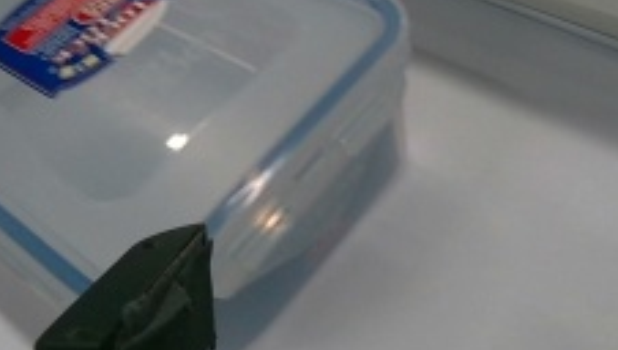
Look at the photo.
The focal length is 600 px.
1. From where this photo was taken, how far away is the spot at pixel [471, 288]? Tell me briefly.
Approximately 194 mm.
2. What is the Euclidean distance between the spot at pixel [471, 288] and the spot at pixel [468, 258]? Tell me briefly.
The distance is about 11 mm.
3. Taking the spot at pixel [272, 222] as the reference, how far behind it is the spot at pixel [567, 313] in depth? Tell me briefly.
It's 28 mm farther away.
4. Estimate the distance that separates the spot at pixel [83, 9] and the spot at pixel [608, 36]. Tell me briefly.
Best guess: 197 mm.
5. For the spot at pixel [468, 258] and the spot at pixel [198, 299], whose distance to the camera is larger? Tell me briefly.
Farther: the spot at pixel [468, 258]
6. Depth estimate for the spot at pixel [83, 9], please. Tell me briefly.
204 mm from the camera.
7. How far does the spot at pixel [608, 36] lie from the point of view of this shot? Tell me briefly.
Its depth is about 237 mm.
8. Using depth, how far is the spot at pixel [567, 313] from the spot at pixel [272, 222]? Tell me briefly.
approx 102 mm
